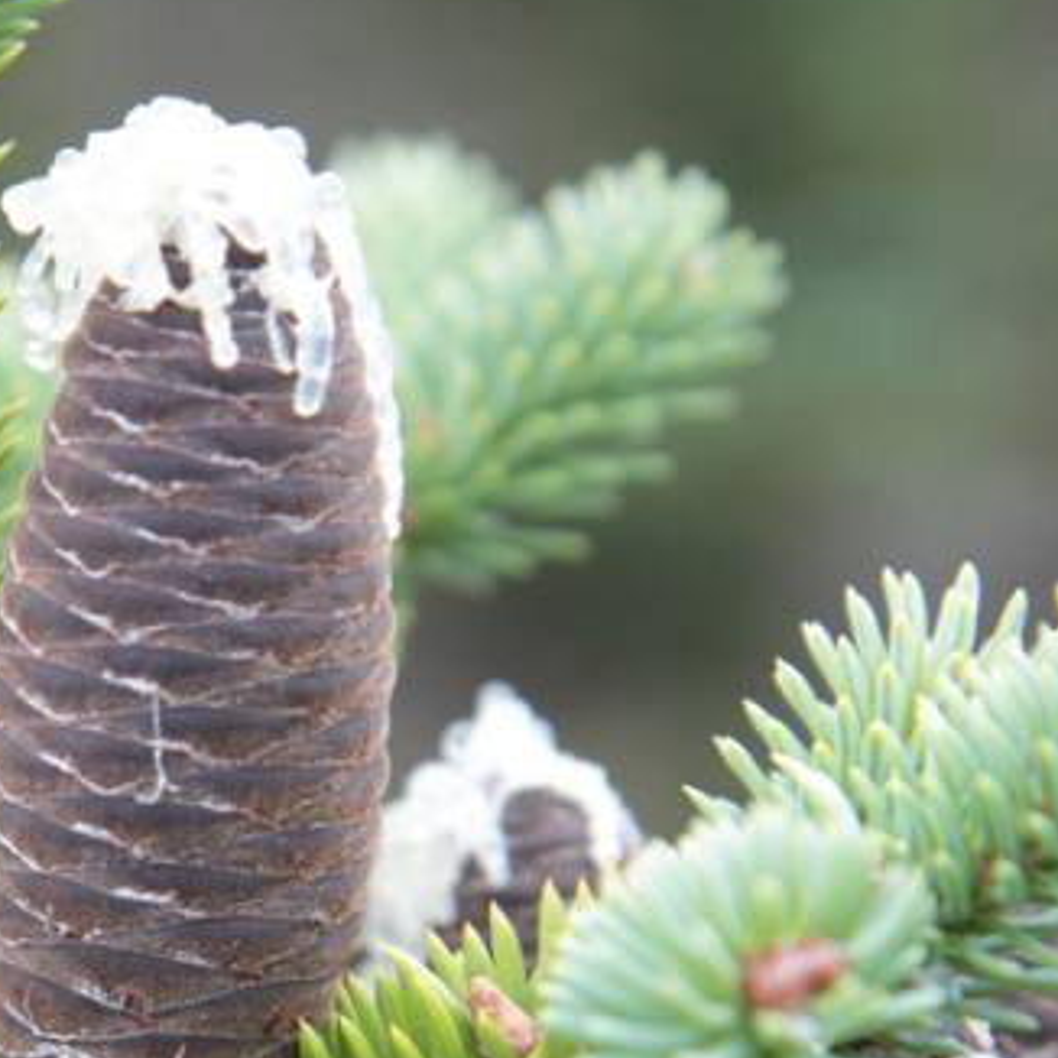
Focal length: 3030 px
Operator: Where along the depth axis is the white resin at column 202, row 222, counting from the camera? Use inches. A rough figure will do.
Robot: 8in
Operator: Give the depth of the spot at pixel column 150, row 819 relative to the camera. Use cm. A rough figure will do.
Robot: 20cm
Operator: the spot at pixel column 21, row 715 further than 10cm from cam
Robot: yes
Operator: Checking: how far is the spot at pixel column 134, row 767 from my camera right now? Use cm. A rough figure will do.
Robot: 20cm
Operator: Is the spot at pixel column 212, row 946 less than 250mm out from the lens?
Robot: yes
